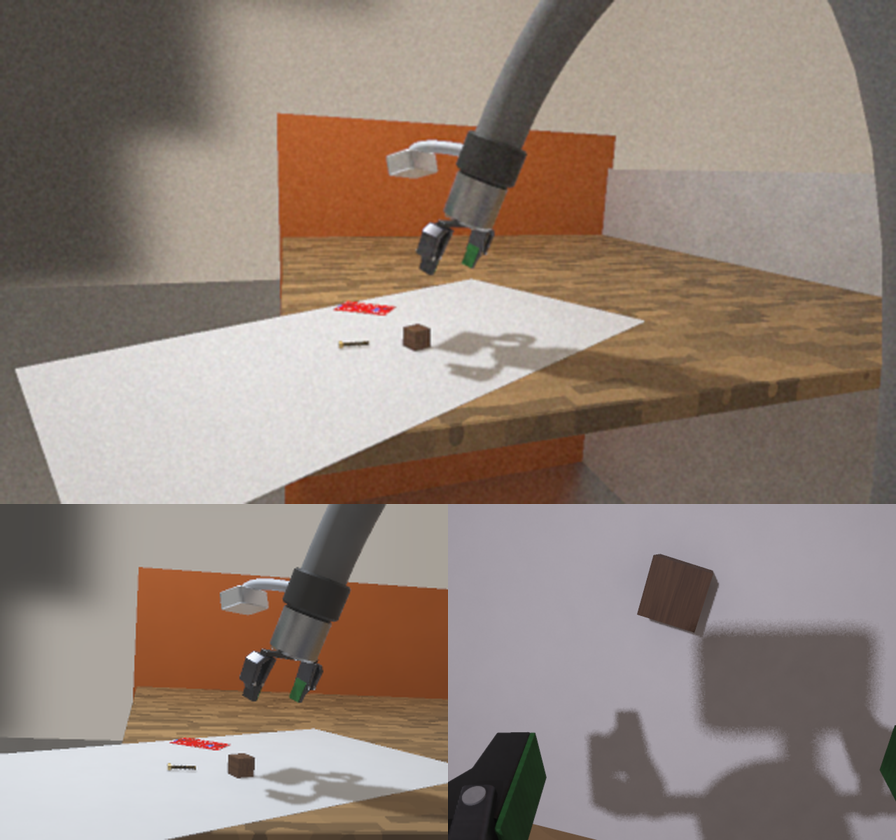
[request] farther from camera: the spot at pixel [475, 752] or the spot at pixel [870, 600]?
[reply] The spot at pixel [475, 752] is the more distant one.
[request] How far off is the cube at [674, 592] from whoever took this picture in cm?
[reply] Roughly 18.2 cm.
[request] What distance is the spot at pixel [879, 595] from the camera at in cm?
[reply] About 19.9 cm.
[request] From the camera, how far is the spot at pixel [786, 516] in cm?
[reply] The depth is 19.4 cm.
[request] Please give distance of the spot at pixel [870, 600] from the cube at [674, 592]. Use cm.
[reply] Best guess: 9.0 cm.
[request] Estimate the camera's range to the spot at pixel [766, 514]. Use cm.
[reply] 19.4 cm from the camera.
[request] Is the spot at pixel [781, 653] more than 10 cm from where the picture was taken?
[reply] Yes.
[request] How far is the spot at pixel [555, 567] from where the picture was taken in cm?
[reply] Approximately 20.8 cm.
